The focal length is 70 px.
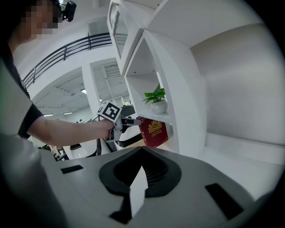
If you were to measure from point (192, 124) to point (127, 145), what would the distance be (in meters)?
0.834

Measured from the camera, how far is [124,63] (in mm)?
260

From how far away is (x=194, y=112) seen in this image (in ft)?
0.599

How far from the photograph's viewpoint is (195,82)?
0.184m

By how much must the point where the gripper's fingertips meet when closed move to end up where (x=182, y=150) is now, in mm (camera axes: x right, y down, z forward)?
(125, 60, 62)

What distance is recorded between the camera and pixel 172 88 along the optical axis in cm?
13.8

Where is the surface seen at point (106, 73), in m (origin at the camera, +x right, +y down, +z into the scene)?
(-1.352, -1.475, 2.139)

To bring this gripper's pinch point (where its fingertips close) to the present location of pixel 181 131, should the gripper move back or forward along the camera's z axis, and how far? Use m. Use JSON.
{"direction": "forward", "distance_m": 0.052}

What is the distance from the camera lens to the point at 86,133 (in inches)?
7.72

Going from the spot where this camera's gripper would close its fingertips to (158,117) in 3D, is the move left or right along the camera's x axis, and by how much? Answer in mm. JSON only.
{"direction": "right", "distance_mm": 60}

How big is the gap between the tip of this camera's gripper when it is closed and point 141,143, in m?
0.575

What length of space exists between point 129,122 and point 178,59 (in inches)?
11.56

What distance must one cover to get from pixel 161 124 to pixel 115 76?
305.6 cm

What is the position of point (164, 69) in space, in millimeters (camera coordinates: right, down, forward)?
(48, -95, 128)

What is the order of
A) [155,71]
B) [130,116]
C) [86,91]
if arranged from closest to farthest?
[155,71] → [130,116] → [86,91]

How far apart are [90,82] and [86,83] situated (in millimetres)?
85

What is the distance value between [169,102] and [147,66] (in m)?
0.275

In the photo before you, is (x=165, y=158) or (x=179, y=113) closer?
(x=165, y=158)

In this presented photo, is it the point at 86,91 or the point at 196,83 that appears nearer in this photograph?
the point at 196,83

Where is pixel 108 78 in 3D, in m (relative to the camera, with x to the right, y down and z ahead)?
(-1.485, -1.491, 2.591)

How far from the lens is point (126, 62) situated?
0.251 meters

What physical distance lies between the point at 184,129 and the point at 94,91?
5.469ft

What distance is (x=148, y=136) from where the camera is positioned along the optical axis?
38.2cm

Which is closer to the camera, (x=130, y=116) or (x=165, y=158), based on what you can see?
(x=165, y=158)

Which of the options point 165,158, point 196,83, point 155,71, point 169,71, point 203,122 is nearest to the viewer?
point 165,158

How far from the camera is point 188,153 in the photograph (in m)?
0.189

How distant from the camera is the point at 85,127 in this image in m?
0.199
